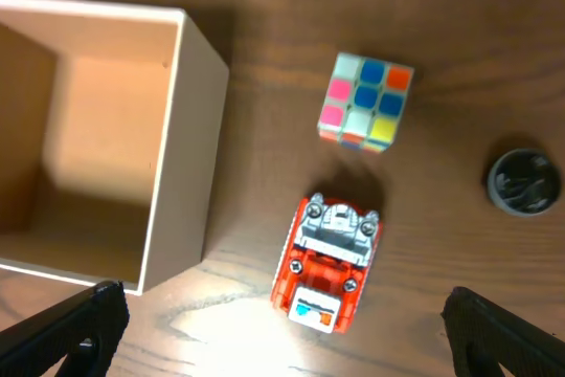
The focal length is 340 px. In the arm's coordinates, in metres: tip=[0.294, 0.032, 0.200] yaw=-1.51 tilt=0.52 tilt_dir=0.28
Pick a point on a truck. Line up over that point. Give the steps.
Truck: pixel (329, 261)
Going straight down, the gripper lands at: (308, 253)
Error right in the image ≈ 0.015 m
Error up in the image ≈ -0.006 m
Image right, in the arm's axes = (cos(yaw), sin(yaw)) = (cos(-1.51), sin(-1.51)) = (0.061, -0.998)
Image up, in the arm's axes = (-sin(yaw), cos(yaw)) = (0.998, 0.061)
Move = error right × image right + error up × image up = 0.015 × (0.061, -0.998) + (-0.006) × (0.998, 0.061) = (-0.005, -0.015) m
New position = tip + move = (0.294, 0.032) + (-0.005, -0.015) = (0.289, 0.017) m
Distance to move = √((-0.005)² + (-0.015)²) = 0.016 m
Lined up already (within 0.02 m)? 0.016 < 0.02, so yes
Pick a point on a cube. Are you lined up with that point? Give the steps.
Cube: pixel (365, 102)
Going straight down, the gripper lands at: (308, 253)
Error right in the image ≈ 0.042 m
Error up in the image ≈ 0.107 m
Image right, in the arm's axes = (cos(yaw), sin(yaw)) = (cos(-1.51), sin(-1.51)) = (0.061, -0.998)
Image up, in the arm's axes = (-sin(yaw), cos(yaw)) = (0.998, 0.061)
Move = error right × image right + error up × image up = 0.042 × (0.061, -0.998) + 0.107 × (0.998, 0.061) = (0.109, -0.035) m
New position = tip + move = (0.294, 0.032) + (0.109, -0.035) = (0.403, -0.003) m
Distance to move = √(0.109² + (-0.035)²) = 0.114 m
Lined up (within 0.02 m)? 0.114 ≥ 0.02, so no
